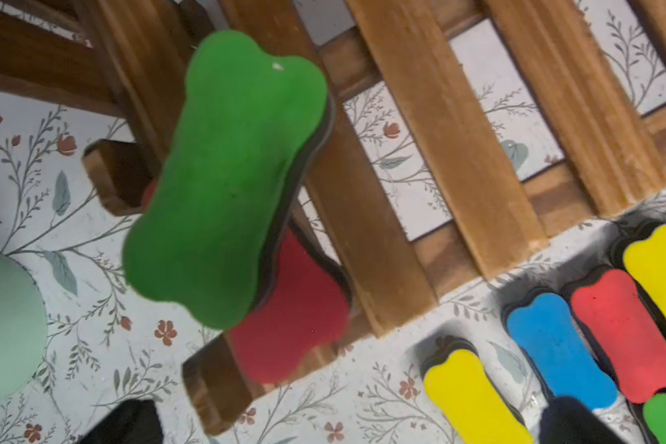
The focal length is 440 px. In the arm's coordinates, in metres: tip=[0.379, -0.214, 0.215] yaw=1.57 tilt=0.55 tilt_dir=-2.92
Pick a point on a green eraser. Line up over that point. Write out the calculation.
Green eraser: at (225, 182)
Spot straight below the gripper: (365, 339)
Gap right in the picture ~ -0.031 m
Gap up in the picture ~ 0.049 m
Picture right, in the arm's axes = (cos(yaw), sin(yaw)) = (cos(1.57), sin(1.57)) = (0.001, 1.000)
Picture up, in the arm's axes = (-sin(yaw), cos(yaw)) = (-1.000, 0.001)
Move = gap right * picture right + gap up * picture up = -0.031 * (0.001, 1.000) + 0.049 * (-1.000, 0.001) = (-0.049, -0.031) m
New position = tip + move = (0.379, -0.214) + (-0.049, -0.031) = (0.330, -0.245) m
Length of the move = sqrt((-0.049)**2 + (-0.031)**2) = 0.058 m
Already lined up (within 0.02 m)? 0.058 >= 0.02, so no
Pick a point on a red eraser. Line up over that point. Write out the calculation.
Red eraser: at (294, 316)
Spot straight below the gripper: (365, 339)
Gap right in the picture ~ -0.018 m
Gap up in the picture ~ 0.013 m
Picture right, in the arm's axes = (cos(yaw), sin(yaw)) = (cos(1.57), sin(1.57)) = (0.001, 1.000)
Picture up, in the arm's axes = (-sin(yaw), cos(yaw)) = (-1.000, 0.001)
Move = gap right * picture right + gap up * picture up = -0.018 * (0.001, 1.000) + 0.013 * (-1.000, 0.001) = (-0.013, -0.018) m
New position = tip + move = (0.379, -0.214) + (-0.013, -0.018) = (0.366, -0.232) m
Length of the move = sqrt((-0.013)**2 + (-0.018)**2) = 0.022 m
Already lined up (within 0.02 m)? 0.022 >= 0.02, so no
